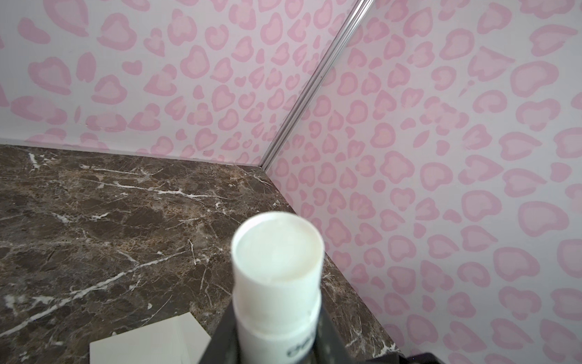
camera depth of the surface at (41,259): 0.294 meters
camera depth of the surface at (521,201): 0.548 meters
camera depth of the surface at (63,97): 0.409 meters
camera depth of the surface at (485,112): 0.581 meters
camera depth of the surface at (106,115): 0.476 meters
